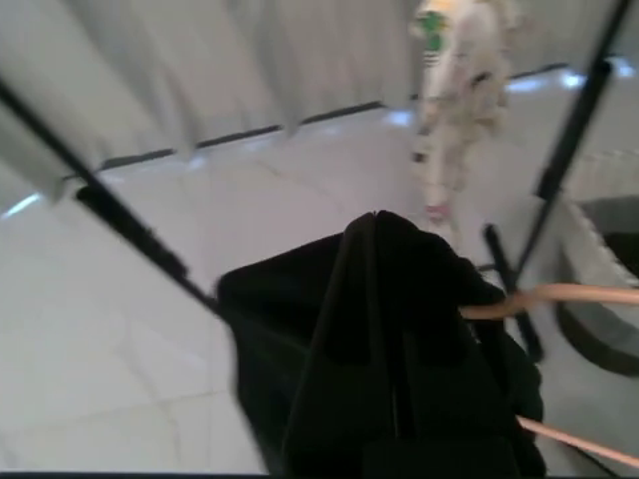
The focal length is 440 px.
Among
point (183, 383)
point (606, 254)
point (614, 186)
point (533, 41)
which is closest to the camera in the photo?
point (606, 254)

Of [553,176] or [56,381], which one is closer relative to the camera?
[553,176]

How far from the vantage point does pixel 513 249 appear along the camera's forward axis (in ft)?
4.06

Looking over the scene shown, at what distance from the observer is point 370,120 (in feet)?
5.13

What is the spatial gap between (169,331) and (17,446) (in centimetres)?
49.1

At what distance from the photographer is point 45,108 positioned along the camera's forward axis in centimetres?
144.0

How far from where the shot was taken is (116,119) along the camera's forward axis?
59.64 inches

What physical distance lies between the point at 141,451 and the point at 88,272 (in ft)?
2.04

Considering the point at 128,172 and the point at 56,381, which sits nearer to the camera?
the point at 56,381

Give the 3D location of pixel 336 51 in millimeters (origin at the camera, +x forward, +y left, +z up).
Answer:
(1372, -56, 598)

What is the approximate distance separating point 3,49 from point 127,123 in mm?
381

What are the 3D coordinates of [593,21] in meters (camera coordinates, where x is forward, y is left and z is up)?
(1.326, -0.873, 0.695)

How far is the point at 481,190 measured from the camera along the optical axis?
1340 millimetres

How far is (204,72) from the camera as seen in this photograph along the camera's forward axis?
4.576ft

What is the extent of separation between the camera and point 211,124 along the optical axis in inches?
62.22

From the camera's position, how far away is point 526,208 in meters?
1.29

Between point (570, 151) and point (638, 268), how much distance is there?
1.794 ft

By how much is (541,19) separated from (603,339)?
3.293ft

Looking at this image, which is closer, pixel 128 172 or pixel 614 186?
pixel 614 186

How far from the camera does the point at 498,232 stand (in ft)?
4.16

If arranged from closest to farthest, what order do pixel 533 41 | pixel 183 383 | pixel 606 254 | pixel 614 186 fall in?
pixel 606 254 → pixel 614 186 → pixel 183 383 → pixel 533 41

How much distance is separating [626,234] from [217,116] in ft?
4.28

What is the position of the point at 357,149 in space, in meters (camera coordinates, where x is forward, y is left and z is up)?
(1.514, -0.137, 0.314)
